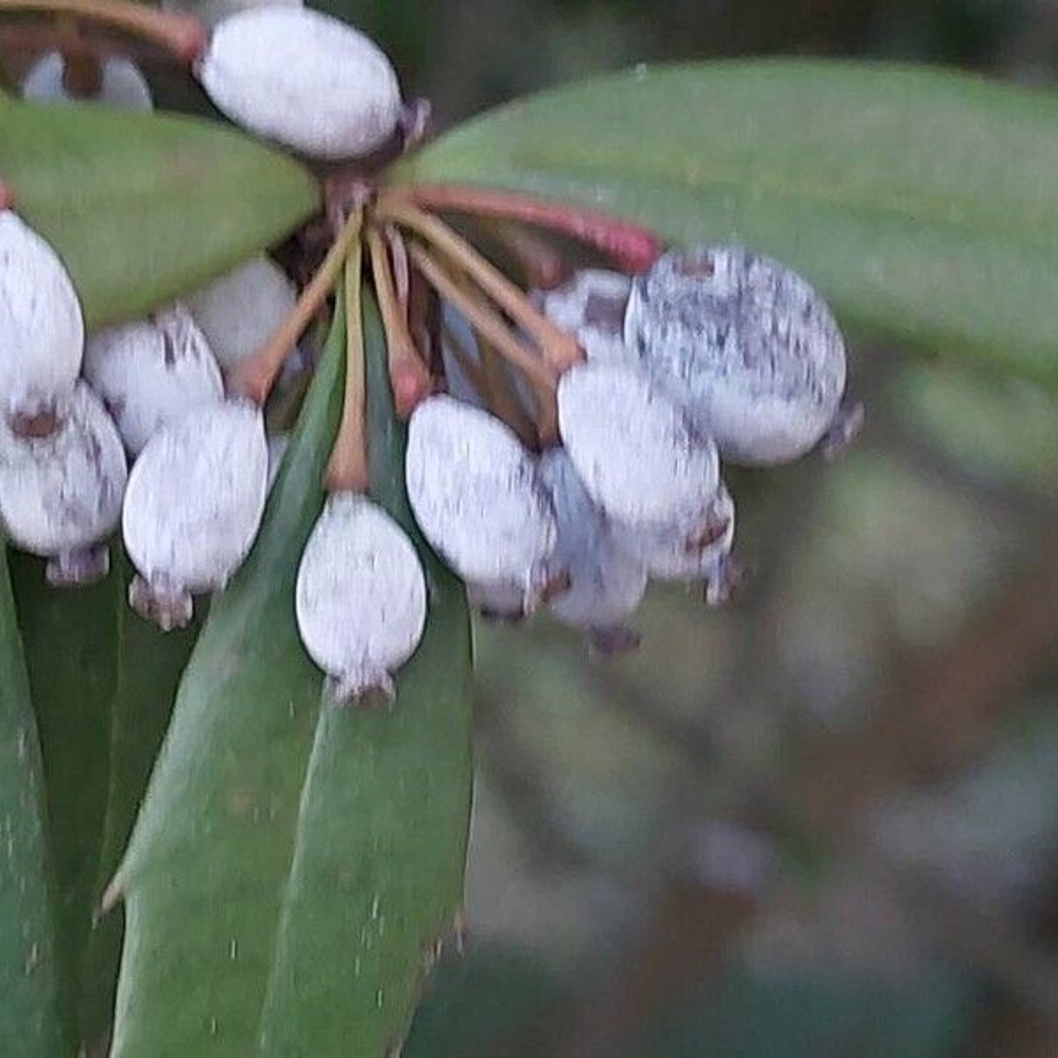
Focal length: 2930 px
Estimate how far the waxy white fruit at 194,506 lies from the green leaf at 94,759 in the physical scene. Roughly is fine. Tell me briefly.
Roughly 1 inch.
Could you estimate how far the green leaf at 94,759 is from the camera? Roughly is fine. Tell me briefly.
Approximately 5 inches.
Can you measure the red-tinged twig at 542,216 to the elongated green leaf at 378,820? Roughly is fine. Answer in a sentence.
The distance is about 1 inch.
